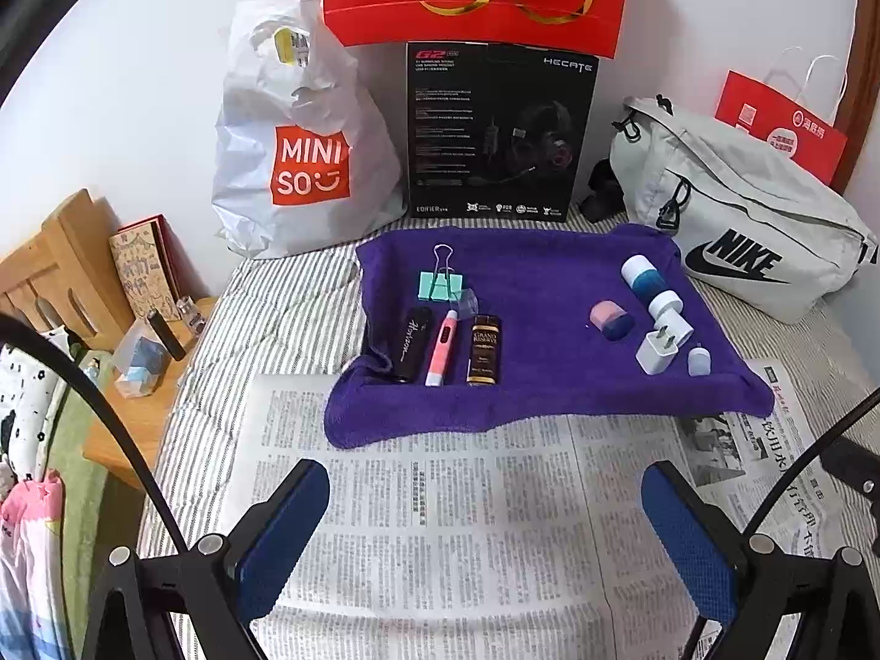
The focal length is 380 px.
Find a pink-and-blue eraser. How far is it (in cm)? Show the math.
Pixel: (609, 320)
Edge pixels: (595, 304), (626, 335)
Size in the image = √((626 - 595)² + (335 - 304)²) = 44 px
Actual size ≈ 4.2 cm
Depth = focal length × actual size / size in the image = 380 × 4.2 / 44 = 36.3 cm
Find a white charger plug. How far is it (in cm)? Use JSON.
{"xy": [664, 344], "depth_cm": 31.0}
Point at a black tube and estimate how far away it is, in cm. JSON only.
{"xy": [412, 344], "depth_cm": 31.6}
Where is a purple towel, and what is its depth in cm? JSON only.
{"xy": [534, 297], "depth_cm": 37.8}
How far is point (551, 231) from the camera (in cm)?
40.2
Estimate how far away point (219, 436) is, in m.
0.26
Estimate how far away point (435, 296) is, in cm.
36.3
